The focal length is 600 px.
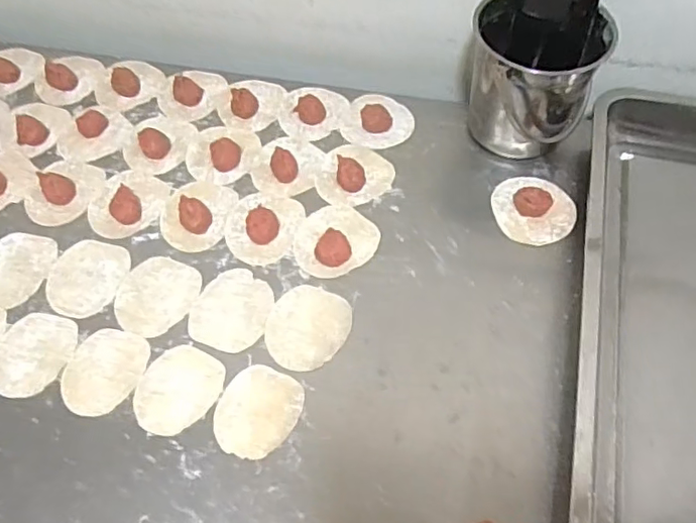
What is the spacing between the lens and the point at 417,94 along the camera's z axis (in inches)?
28.01

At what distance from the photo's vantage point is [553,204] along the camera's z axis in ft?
2.03

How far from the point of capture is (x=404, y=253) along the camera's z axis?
60.0cm

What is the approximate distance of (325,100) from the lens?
71.1 centimetres

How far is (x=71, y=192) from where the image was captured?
64.8 cm

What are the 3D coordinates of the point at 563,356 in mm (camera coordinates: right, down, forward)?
(193, 86, 543)

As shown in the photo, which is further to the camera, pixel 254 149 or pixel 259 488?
pixel 254 149

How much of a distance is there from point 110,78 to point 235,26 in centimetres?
16.5

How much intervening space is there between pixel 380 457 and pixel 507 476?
10.2 centimetres

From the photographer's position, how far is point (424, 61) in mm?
692

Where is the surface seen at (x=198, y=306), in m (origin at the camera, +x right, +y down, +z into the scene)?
(-0.143, 0.043, 0.576)

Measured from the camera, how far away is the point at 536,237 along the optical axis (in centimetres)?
60.5

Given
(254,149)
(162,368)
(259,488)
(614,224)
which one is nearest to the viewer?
(259,488)

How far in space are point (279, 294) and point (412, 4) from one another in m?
0.35

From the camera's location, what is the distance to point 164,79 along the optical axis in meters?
0.74

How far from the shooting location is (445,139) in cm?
67.4

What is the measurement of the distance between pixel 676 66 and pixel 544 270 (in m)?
0.28

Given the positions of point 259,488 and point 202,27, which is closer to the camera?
point 259,488

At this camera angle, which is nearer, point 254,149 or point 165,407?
point 165,407

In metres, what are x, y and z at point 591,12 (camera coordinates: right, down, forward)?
(0.237, -0.242, 0.587)

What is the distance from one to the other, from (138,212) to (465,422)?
0.39 meters

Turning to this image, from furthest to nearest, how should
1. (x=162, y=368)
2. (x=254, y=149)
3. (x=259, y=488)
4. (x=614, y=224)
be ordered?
1. (x=254, y=149)
2. (x=614, y=224)
3. (x=162, y=368)
4. (x=259, y=488)

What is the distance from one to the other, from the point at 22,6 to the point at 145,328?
53.1cm
